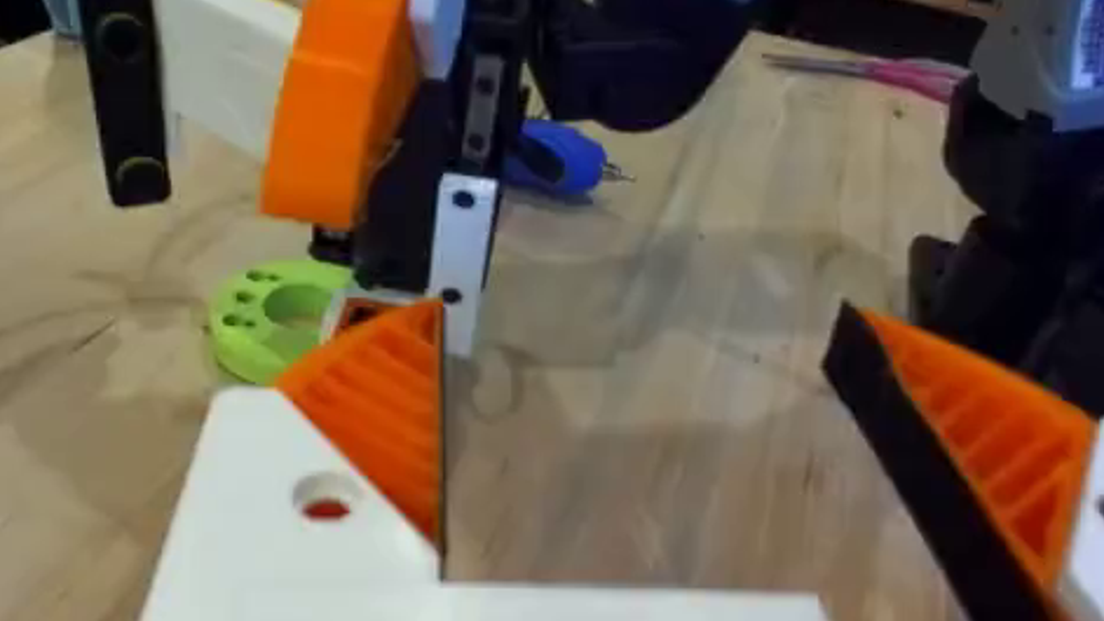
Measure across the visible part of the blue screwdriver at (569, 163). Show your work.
True size ≈ 4.5 cm
Edges: (560, 198), (578, 133)
Size in the image = √((578 − 560)² + (198 − 133)²) = 67 px
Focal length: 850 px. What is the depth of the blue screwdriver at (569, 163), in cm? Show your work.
Depth = focal length × true size ÷ size in the image = 850 × 4.5 ÷ 67 = 57.1 cm
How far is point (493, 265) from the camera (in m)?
0.50
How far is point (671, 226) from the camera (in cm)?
56.1
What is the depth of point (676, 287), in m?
0.50
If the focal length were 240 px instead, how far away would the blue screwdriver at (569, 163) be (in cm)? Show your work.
Depth = focal length × true size ÷ size in the image = 240 × 4.5 ÷ 67 = 16.1 cm
